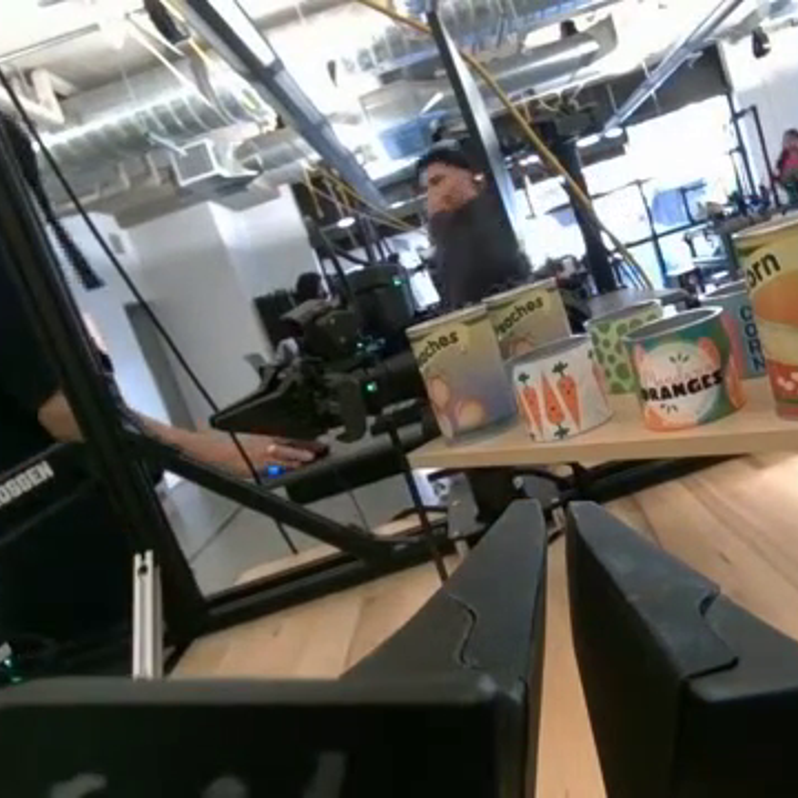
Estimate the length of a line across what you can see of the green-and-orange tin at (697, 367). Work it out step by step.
True size ≈ 5.5 cm
Endpoints: (637, 378), (731, 361)
Apparent size = √((731 - 637)² + (378 - 361)²) = 96 px
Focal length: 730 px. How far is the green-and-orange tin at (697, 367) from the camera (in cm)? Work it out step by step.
Distance = focal length · true size / apparent size = 730 · 5.5 / 96 = 41.8 cm
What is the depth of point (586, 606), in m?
0.09
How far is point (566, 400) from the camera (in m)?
0.49
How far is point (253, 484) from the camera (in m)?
0.75
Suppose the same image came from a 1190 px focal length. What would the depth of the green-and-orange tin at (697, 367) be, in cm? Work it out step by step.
Distance = focal length · true size / apparent size = 1190 · 5.5 / 96 = 68.2 cm
